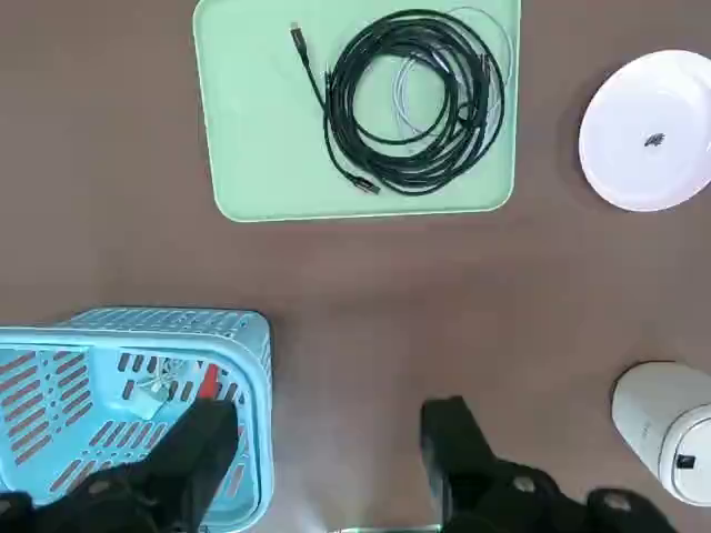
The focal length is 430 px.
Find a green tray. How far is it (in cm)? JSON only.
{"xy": [257, 123], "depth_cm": 53.1}
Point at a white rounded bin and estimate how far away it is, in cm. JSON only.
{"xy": [661, 428], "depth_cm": 51.1}
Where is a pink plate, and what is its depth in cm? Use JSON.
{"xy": [650, 128], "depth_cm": 52.0}
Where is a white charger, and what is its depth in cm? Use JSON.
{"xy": [156, 383], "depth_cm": 60.7}
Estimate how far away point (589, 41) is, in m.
0.50
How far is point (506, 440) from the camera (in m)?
0.64
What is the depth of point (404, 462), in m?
0.66
